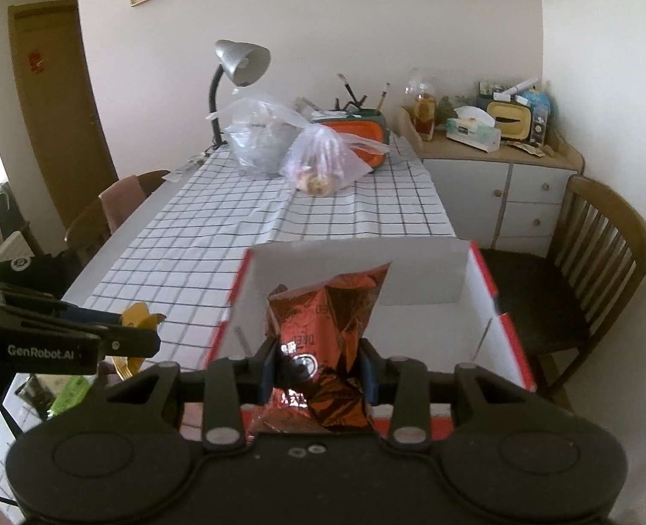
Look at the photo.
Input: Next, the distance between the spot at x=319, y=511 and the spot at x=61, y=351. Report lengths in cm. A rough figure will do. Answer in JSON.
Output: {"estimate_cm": 13}
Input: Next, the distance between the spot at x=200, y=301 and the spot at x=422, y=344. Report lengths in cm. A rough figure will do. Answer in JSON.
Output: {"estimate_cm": 33}
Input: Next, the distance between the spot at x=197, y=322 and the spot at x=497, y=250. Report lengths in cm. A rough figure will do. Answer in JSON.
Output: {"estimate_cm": 97}
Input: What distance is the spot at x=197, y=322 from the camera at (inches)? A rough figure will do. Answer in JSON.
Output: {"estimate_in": 17}
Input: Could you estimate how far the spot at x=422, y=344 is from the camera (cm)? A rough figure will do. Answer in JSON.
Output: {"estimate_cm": 37}
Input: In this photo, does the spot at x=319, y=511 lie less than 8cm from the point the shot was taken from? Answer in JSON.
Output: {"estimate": true}
